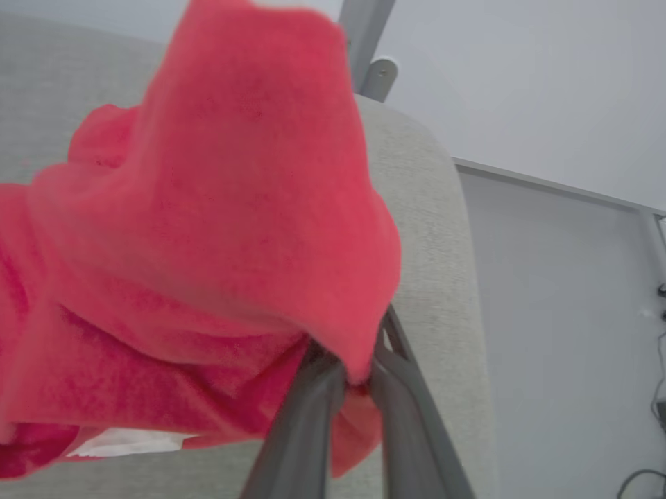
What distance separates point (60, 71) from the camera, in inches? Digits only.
9.9
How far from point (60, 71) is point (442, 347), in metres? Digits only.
0.350
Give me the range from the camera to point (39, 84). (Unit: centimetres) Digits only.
24.3
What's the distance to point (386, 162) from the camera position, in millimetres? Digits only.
312
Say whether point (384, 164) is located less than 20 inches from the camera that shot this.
Yep
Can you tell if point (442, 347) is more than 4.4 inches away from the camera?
Yep
